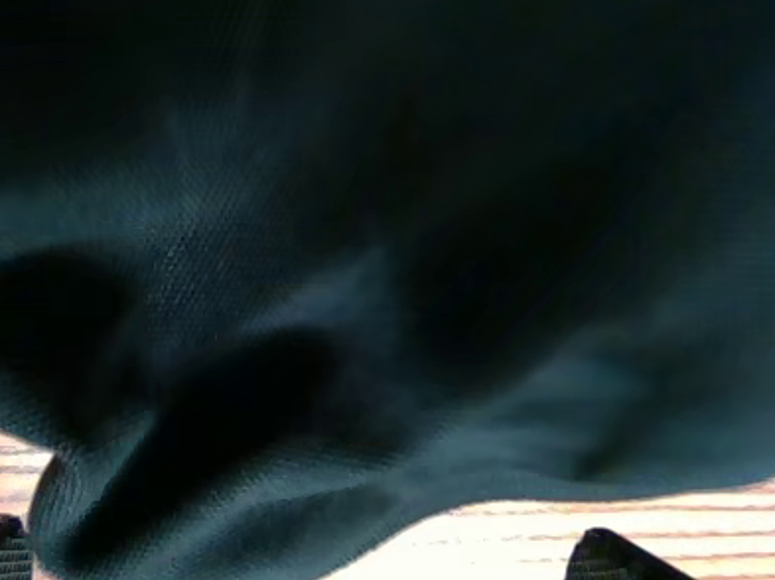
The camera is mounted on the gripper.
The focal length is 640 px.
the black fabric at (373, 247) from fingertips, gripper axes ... 1.1 cm to the right, 4.3 cm up, 1.4 cm forward.
